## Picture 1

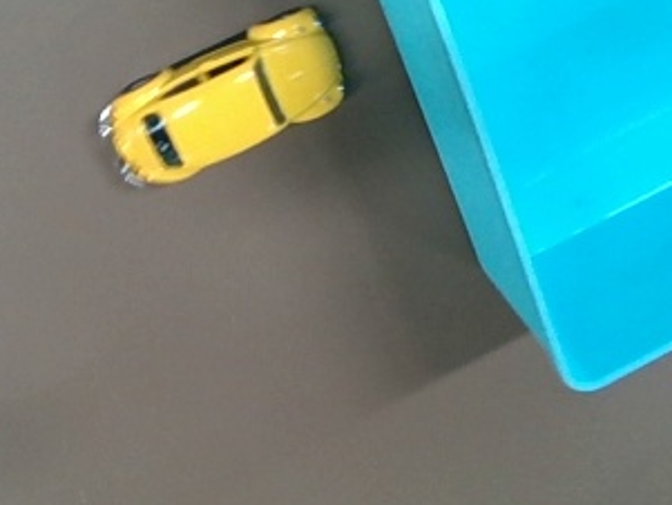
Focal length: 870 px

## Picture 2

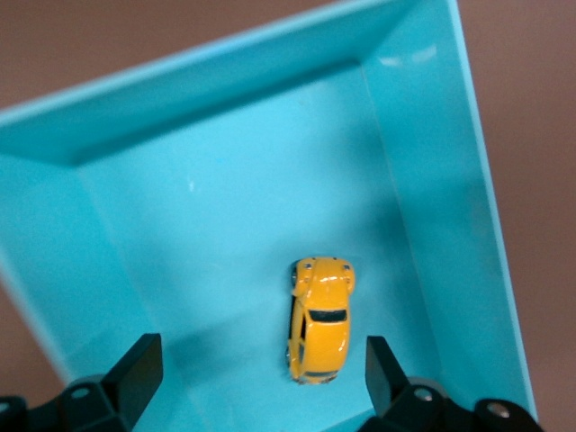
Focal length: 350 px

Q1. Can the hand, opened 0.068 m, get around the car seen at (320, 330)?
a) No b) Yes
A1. b

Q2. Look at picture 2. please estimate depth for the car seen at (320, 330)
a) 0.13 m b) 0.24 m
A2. b

